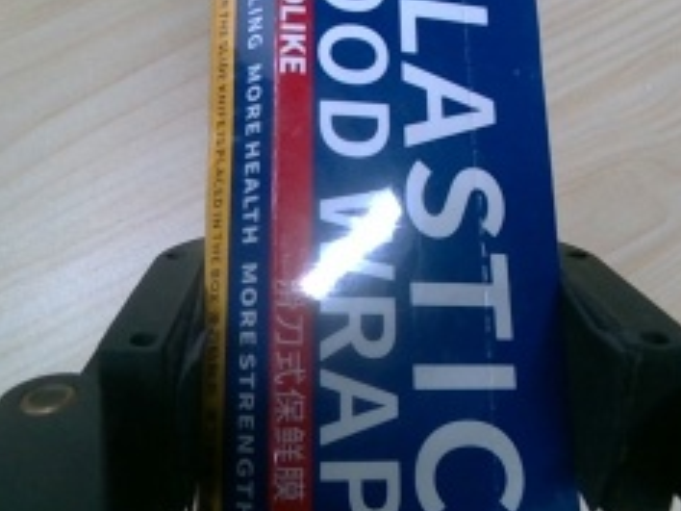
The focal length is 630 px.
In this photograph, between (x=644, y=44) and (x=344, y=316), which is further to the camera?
(x=644, y=44)

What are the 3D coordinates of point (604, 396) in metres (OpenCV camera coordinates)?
(0.032, 0.017, 0.078)

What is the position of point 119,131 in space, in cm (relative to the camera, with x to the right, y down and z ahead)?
(-7.5, -4.2, 20.9)

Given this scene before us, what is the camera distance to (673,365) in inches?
2.88

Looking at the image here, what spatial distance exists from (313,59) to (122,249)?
137 mm

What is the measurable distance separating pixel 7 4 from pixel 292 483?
0.201 m

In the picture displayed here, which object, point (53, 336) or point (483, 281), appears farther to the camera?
point (53, 336)

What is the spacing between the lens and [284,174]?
0.087 meters

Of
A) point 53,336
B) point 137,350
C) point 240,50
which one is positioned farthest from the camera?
point 53,336

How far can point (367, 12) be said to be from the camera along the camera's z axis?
95mm

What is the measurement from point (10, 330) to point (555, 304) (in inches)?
6.94

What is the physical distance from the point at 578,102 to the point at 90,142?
7.00 inches

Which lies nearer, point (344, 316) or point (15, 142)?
point (344, 316)

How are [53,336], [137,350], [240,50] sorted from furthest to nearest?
[53,336], [240,50], [137,350]

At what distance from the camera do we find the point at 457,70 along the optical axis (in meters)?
0.096

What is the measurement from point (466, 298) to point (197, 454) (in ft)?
0.136

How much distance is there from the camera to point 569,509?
0.083m

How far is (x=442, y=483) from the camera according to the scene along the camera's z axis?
0.081m

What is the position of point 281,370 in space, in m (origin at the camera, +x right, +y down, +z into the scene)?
(-0.008, 0.015, 0.081)

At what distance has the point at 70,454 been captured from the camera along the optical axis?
2.33 inches

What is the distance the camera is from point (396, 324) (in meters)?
0.085

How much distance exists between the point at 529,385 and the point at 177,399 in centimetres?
4.7

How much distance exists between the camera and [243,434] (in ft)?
0.261
